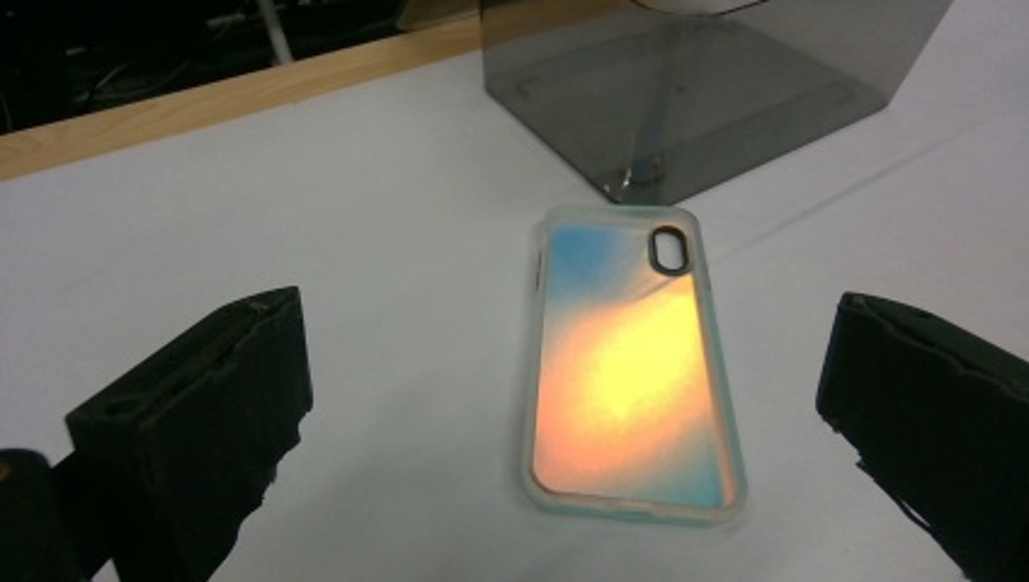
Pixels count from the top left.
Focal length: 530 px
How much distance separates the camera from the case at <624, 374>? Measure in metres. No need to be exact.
0.21 metres.
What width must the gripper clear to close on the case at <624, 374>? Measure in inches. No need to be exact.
3 inches.
